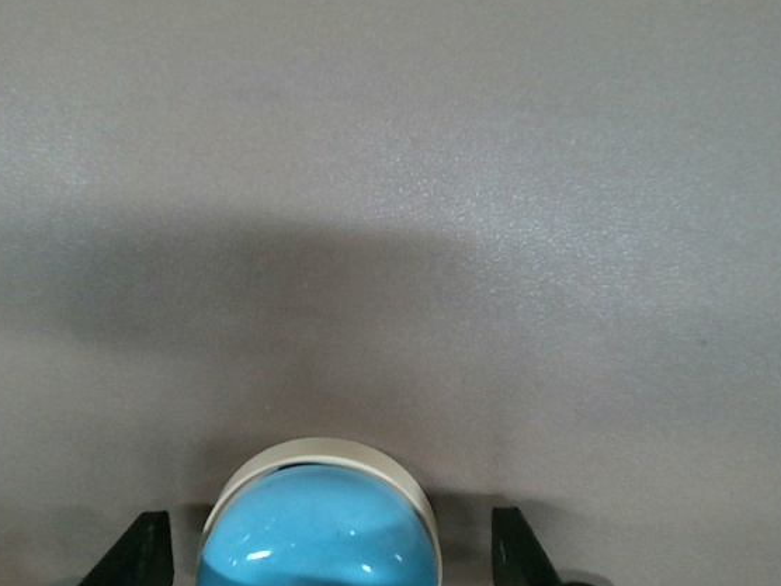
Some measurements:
[request] the depth at the blue bell at (319,565)? (Unit: cm)
[reply] 11.9
